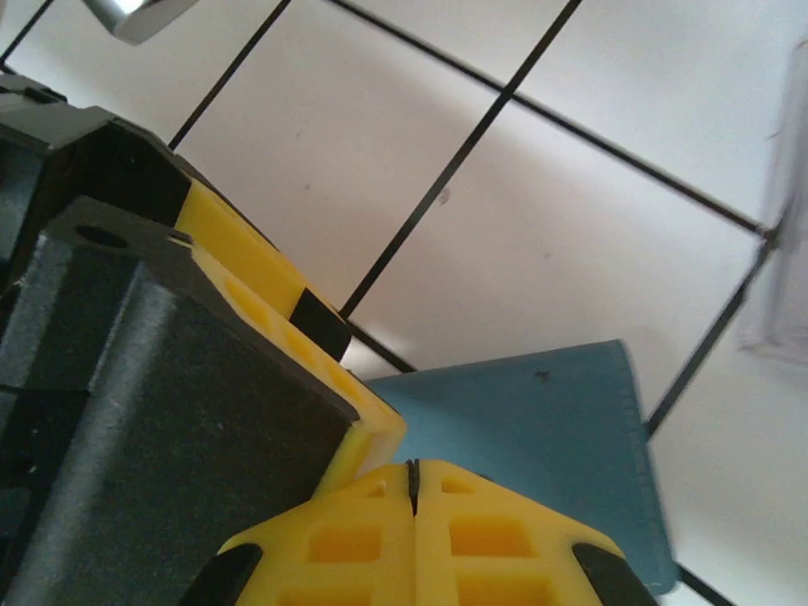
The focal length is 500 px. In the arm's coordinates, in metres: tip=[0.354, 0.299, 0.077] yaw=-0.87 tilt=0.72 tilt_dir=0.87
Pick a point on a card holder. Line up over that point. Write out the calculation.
Card holder: pixel (530, 429)
Spot straight below the gripper: (445, 466)
Gap right in the picture ≈ 0.026 m
Gap up in the picture ≈ 0.011 m
Picture right, in the arm's axes = (cos(yaw), sin(yaw)) = (cos(-0.87), sin(-0.87)) = (0.645, -0.764)
Picture up, in the arm's axes = (-sin(yaw), cos(yaw)) = (0.764, 0.645)
Move = gap right × picture right + gap up × picture up = 0.026 × (0.645, -0.764) + 0.011 × (0.764, 0.645) = (0.025, -0.013) m
Goal = tip + move = (0.354, 0.299) + (0.025, -0.013) = (0.379, 0.286) m
Length of the move = √(0.025² + (-0.013)²) = 0.028 m
Lined up before moving (within 0.02 m)? 0.028 ≥ 0.02, so no
